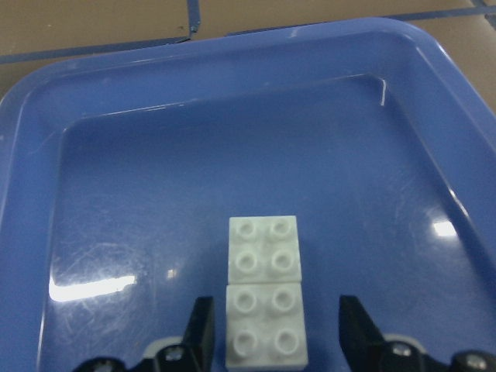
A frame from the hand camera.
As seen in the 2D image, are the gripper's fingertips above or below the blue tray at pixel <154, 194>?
Below
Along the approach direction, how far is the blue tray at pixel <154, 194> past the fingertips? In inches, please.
Roughly 1.7 in
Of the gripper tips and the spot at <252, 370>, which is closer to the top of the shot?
The gripper tips
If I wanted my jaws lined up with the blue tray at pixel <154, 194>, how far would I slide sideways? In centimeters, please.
6.5 cm to the left
